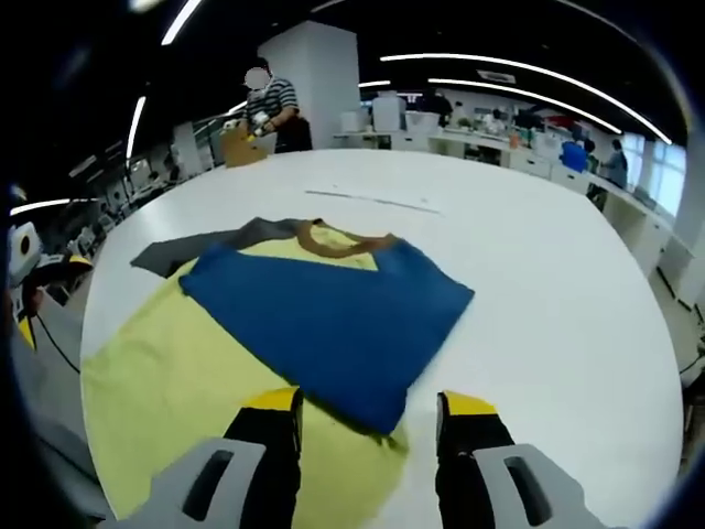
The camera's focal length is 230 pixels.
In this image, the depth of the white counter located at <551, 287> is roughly 8 in.
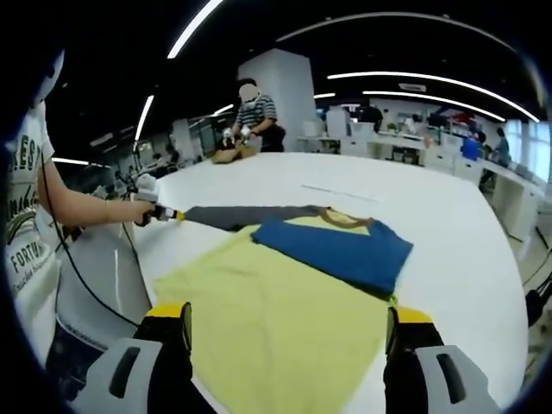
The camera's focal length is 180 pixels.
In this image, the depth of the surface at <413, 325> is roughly 3 in.
